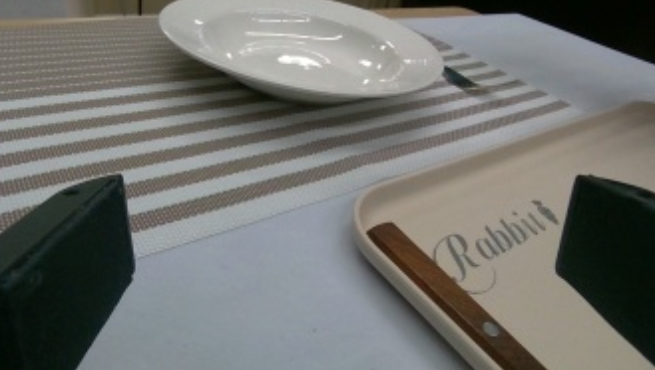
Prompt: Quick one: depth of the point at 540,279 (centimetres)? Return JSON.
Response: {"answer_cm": 20.5}

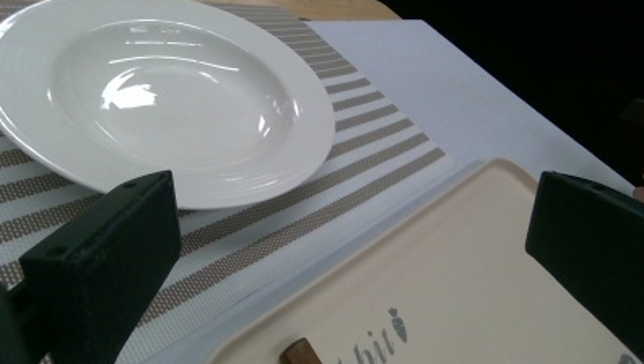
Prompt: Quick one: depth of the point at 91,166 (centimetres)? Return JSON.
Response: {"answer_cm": 17.0}

